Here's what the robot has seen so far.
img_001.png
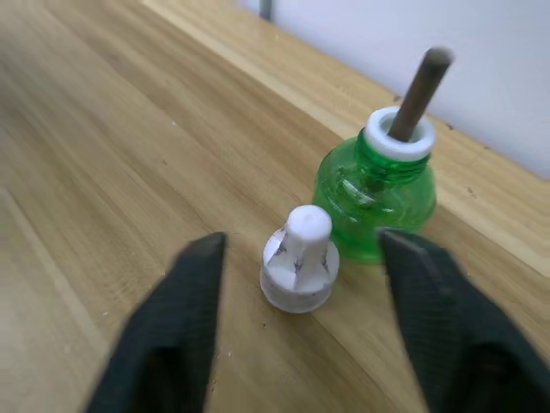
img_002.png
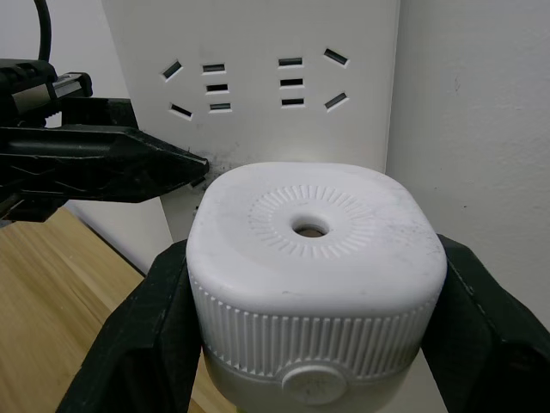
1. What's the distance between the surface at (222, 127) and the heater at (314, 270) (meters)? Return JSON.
{"estimate_m": 0.068}
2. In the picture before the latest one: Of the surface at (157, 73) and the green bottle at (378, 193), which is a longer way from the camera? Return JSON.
{"estimate": "surface at (157, 73)"}
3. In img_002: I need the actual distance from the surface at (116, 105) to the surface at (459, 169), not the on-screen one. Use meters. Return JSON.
{"estimate_m": 0.153}
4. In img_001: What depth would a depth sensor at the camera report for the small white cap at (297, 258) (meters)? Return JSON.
{"estimate_m": 0.108}
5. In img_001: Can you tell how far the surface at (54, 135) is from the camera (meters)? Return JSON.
{"estimate_m": 0.187}
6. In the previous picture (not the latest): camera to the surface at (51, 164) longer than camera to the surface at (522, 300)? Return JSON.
{"estimate": true}
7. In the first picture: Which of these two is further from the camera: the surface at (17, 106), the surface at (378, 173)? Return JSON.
{"estimate": "surface at (17, 106)"}
